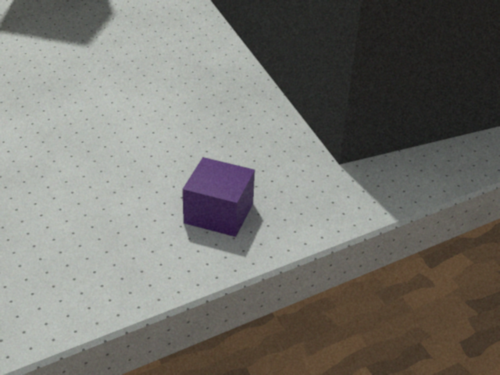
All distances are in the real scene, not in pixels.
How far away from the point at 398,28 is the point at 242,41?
16.3 centimetres

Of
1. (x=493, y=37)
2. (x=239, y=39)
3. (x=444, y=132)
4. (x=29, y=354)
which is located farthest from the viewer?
(x=239, y=39)

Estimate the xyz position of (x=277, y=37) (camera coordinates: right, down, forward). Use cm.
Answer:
(1.7, -9.0, 46.1)

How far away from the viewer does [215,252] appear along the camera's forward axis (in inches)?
14.44

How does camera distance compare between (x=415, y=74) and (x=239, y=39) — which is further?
(x=239, y=39)

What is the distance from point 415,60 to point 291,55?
8.1cm

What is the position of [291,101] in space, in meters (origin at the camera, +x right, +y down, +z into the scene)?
(0.025, -0.052, 0.463)

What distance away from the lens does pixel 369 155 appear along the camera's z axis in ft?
1.40

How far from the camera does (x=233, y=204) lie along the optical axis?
362 millimetres

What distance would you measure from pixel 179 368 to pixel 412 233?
29.56 inches

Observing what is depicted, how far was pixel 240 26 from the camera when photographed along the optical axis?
0.52 m

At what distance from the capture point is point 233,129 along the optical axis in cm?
44.3

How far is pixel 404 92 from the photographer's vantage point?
15.99 inches

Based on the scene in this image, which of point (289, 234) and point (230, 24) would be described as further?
point (230, 24)

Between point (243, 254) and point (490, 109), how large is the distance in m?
0.18

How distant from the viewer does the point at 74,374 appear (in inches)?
12.97

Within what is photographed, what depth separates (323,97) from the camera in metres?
0.42
